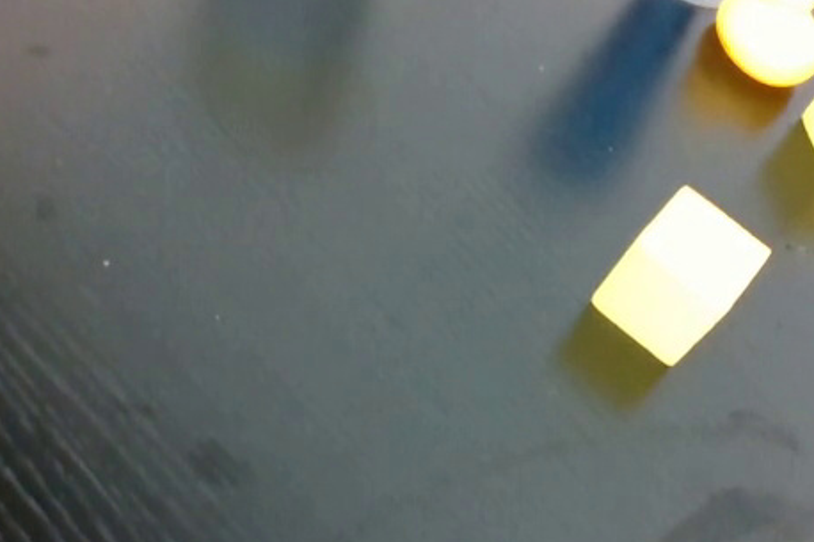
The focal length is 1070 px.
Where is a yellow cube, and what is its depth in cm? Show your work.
Position in the image: (679, 271)
Opposite edges: (630, 340), (727, 218)
Size in the image = √((727 - 630)² + (340 - 218)²) = 156 px
Actual size ≈ 5.1 cm
Depth = focal length × actual size / size in the image = 1070 × 5.1 / 156 = 35.0 cm
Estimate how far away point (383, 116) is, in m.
0.39
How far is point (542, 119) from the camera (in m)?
0.42
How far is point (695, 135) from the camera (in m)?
0.44
